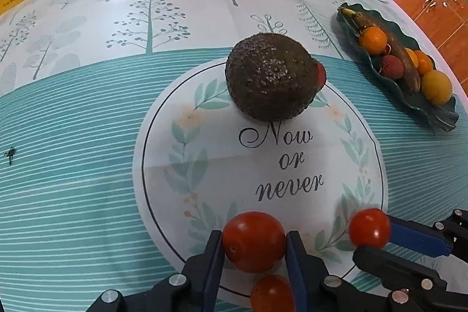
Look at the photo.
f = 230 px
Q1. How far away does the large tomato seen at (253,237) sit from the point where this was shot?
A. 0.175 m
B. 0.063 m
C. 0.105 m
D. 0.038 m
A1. C

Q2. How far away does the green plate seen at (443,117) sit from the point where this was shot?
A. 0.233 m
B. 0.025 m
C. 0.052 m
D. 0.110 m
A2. A

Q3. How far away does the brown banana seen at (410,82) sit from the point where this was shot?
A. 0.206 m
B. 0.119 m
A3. A

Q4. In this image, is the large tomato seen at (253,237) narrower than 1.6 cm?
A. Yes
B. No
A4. B

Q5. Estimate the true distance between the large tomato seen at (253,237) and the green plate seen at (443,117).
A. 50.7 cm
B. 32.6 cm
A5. B

